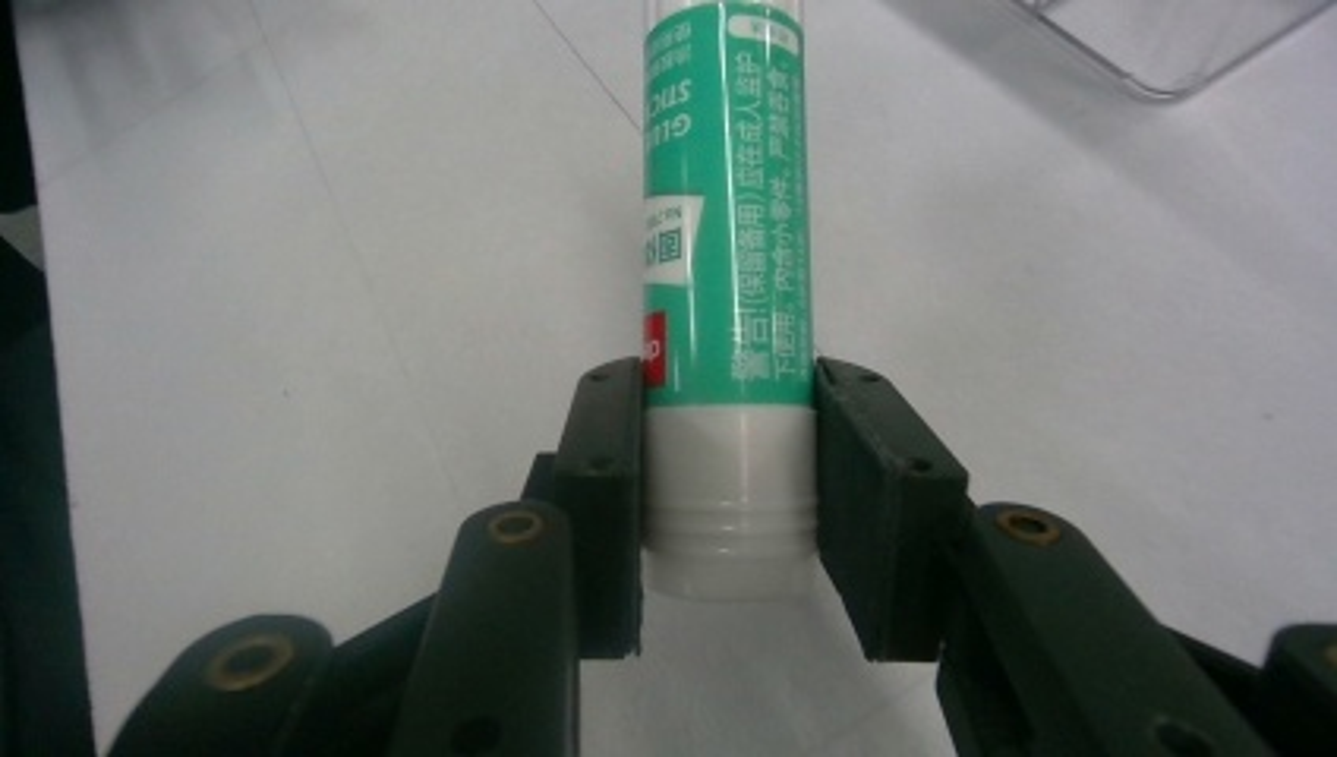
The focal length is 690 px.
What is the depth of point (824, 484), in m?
0.087
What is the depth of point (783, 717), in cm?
13.3
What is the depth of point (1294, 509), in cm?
12.4
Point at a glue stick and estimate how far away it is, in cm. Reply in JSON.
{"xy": [729, 417], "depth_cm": 8.4}
